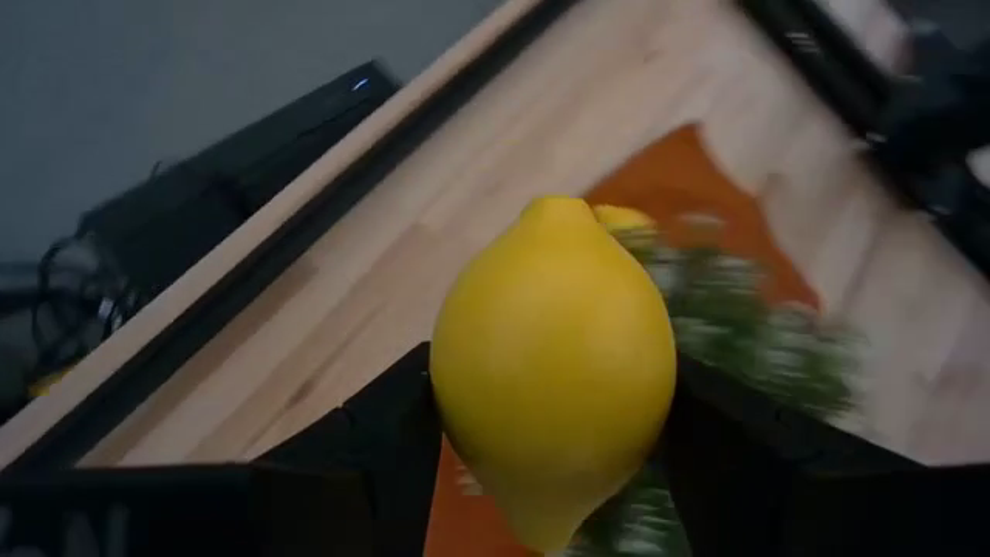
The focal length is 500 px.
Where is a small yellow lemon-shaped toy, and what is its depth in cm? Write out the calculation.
Location: (551, 353)
Edge pixels: (461, 275), (641, 465)
Span in pixels = sqrt((641 - 461)^2 + (465 - 275)^2) = 262 px
True span ≈ 4.5 cm
Depth = focal length * true span / span in pixels = 500 * 4.5 / 262 = 8.6 cm
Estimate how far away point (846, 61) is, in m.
0.545
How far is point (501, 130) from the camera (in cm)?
40.7
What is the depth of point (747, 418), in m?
0.069
